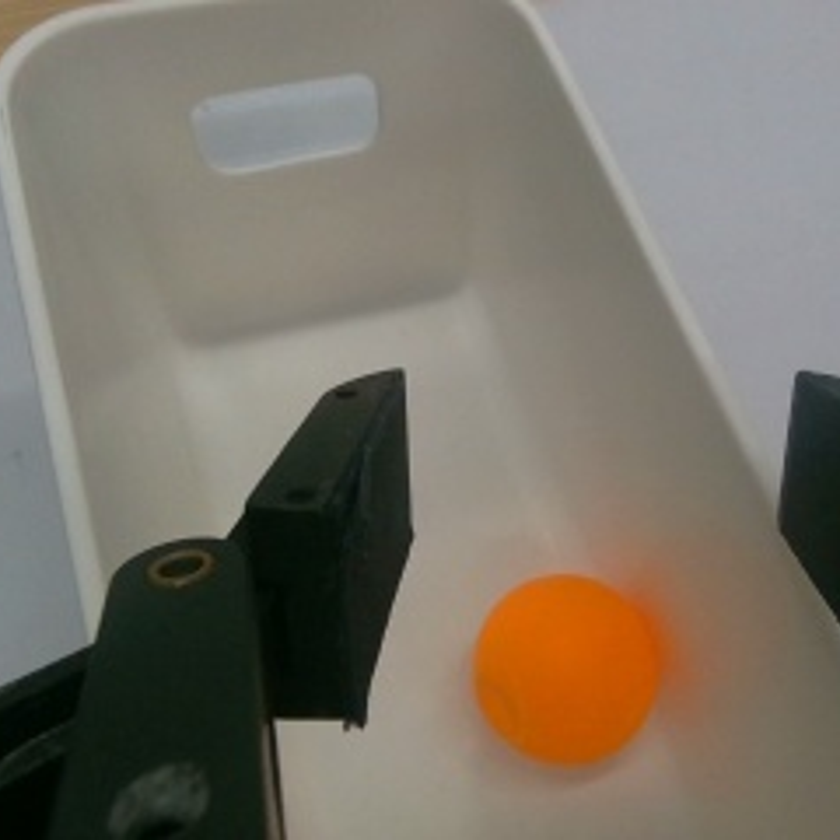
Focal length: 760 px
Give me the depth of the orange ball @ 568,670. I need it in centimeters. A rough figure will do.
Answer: The orange ball @ 568,670 sits about 17 centimeters away.
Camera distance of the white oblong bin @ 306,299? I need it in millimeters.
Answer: Its depth is about 213 millimeters.
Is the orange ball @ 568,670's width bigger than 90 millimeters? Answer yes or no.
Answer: no
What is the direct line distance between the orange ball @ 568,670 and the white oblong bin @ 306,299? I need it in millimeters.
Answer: It comes to 122 millimeters.
